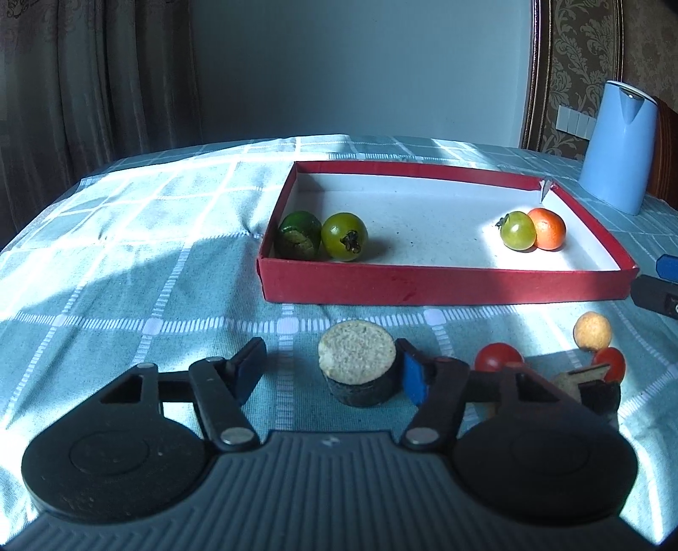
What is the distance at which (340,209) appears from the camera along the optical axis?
0.301 m

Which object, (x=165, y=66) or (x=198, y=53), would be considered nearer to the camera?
(x=165, y=66)

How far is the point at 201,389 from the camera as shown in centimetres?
8.0

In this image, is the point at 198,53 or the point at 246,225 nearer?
the point at 246,225

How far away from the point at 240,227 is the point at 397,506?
26.0 cm

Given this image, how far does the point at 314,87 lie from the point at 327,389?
109.3 centimetres

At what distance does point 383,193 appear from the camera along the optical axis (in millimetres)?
330

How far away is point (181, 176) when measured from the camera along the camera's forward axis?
0.394 metres

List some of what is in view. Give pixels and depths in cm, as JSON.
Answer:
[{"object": "orange", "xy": [548, 227], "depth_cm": 23.7}, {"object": "tan round fruit", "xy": [592, 331], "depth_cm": 14.7}, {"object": "green tomato", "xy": [344, 234], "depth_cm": 21.1}, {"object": "red box", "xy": [445, 288], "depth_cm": 18.3}]

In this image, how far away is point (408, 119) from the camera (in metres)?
1.003

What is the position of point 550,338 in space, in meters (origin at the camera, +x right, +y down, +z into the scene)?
(0.145, 0.046, 0.169)

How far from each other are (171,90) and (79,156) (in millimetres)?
508

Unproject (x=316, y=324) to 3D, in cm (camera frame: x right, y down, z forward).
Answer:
(-0.8, 3.3, 18.5)

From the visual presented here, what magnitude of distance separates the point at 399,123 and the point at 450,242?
917 millimetres

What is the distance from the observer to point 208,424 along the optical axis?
0.063 metres

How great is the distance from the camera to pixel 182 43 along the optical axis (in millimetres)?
883

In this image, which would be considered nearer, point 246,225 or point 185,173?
point 246,225

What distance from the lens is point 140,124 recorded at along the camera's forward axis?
759mm
